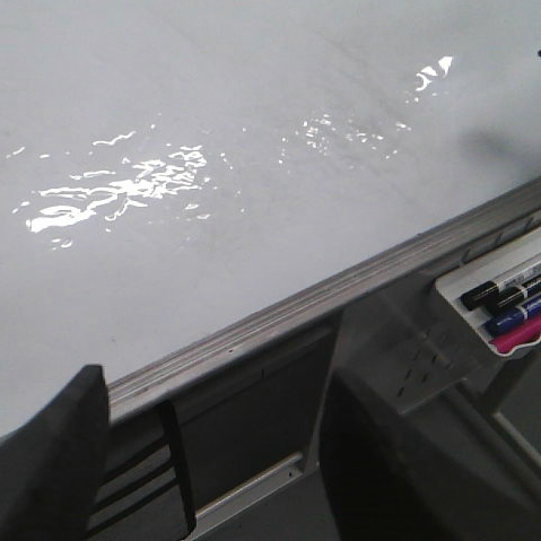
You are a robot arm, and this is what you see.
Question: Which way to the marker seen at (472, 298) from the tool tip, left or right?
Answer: right

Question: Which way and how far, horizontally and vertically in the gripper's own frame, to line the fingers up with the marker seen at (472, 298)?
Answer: right by 0.233 m / down by 0.146 m

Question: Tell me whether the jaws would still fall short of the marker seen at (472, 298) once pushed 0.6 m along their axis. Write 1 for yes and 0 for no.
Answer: 0

